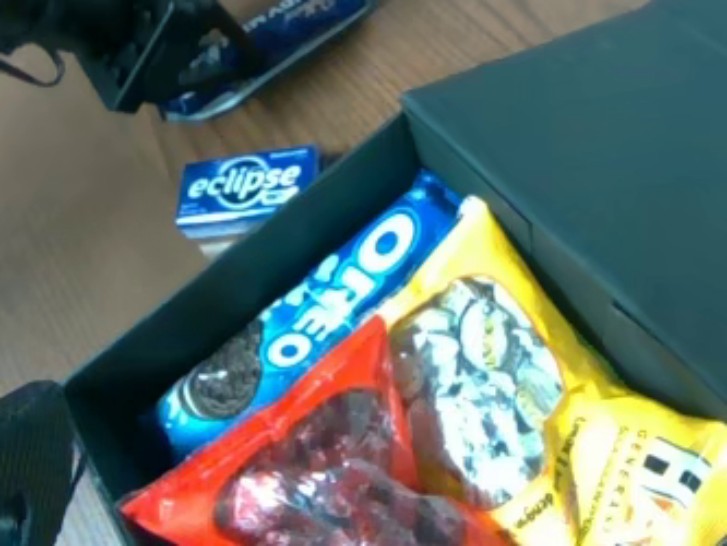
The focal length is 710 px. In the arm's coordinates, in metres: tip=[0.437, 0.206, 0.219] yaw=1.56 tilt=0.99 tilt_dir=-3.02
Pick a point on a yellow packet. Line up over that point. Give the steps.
Yellow packet: at (614, 481)
Going straight down, the gripper lands at: (506, 538)
Error right in the image ≈ 0.037 m
Error up in the image ≈ 0.017 m
Image right, in the arm's axes = (cos(yaw), sin(yaw)) = (cos(1.56), sin(1.56)) = (0.011, 1.000)
Image up, in the arm's axes = (-sin(yaw), cos(yaw)) = (-1.000, 0.011)
Move = error right × image right + error up × image up = 0.037 × (0.011, 1.000) + 0.017 × (-1.000, 0.011) = (-0.017, 0.037) m
New position = tip + move = (0.437, 0.206) + (-0.017, 0.037) = (0.420, 0.243) m
Length of the move = √((-0.017)² + 0.037²) = 0.041 m
Already lined up (within 0.02 m)? 0.041 ≥ 0.02, so no
